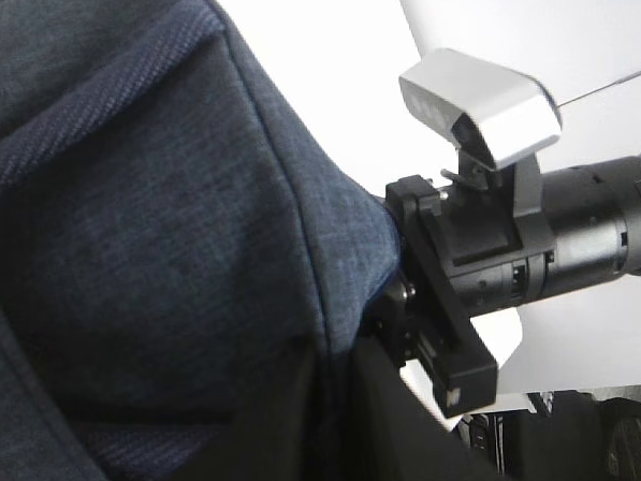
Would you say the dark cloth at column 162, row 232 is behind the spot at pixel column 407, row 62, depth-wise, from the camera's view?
no
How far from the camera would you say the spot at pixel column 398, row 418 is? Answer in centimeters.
8.4 centimeters
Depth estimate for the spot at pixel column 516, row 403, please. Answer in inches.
47.5 inches
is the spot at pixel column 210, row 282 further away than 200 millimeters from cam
no
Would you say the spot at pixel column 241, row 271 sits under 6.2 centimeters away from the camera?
no
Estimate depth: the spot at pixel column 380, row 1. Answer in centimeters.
74.1 centimeters
